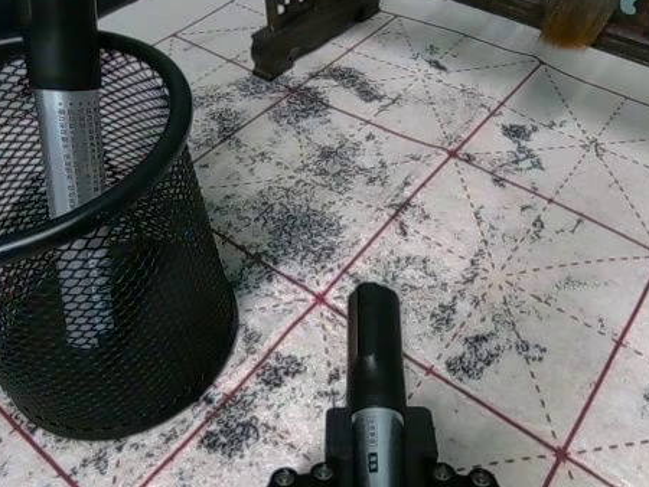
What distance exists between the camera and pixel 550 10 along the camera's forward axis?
0.217 meters

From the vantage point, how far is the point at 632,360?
0.196 m

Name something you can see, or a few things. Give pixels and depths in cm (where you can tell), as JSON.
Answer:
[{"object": "pen holder", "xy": [169, 304], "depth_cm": 16.5}, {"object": "water-based marker", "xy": [377, 396]}]

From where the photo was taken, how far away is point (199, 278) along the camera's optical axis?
0.179 metres

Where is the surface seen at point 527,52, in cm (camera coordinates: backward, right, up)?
(-32.4, 11.8, 11.1)

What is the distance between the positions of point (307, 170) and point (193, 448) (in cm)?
13.6

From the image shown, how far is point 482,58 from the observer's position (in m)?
0.323

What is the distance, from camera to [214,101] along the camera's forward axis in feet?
1.018

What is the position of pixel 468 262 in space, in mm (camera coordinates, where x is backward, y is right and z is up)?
(-228, 58, -8)

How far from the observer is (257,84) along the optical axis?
0.319 m

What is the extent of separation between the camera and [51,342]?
0.147 m

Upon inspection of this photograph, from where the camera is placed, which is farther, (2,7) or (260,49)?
(2,7)

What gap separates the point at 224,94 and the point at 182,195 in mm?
173

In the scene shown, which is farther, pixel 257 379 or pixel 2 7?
pixel 2 7

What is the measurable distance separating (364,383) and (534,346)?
76 mm

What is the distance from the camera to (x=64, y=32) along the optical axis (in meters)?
0.154

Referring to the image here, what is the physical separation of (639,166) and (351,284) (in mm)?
152

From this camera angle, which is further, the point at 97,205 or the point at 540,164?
the point at 540,164
